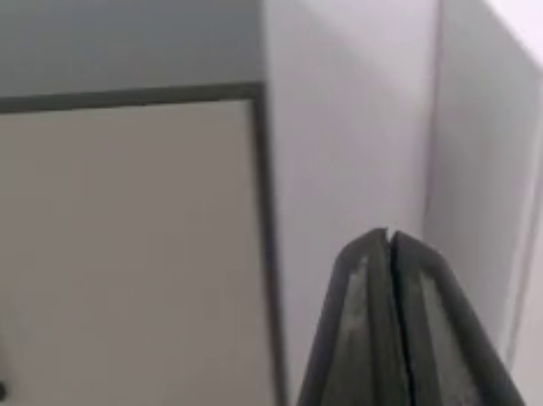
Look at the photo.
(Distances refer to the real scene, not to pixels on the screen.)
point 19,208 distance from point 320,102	31.6 centimeters
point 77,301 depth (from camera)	47.6 centimeters
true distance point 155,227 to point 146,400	14.6 centimeters
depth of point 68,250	45.6 centimeters
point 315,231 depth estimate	75.6 centimeters
